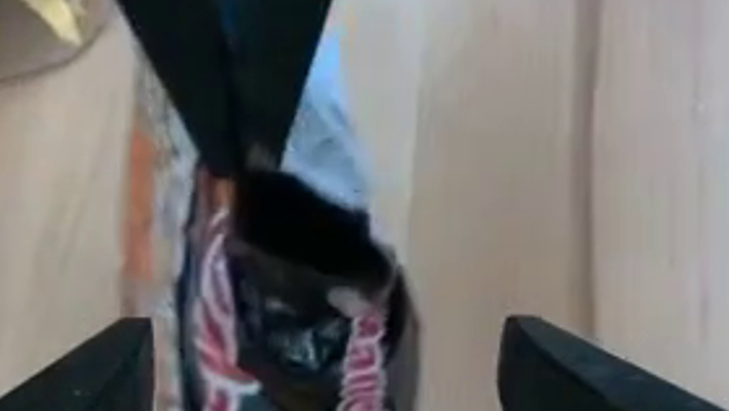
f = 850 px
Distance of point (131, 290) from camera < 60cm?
yes
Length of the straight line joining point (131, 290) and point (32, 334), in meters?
~0.038m
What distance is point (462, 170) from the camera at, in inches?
Roughly 9.9in from the viewpoint.
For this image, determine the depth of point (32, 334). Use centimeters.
Close to 26.8cm.
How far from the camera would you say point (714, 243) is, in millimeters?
About 229mm.
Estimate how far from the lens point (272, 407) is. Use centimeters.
It's 12.8cm away.
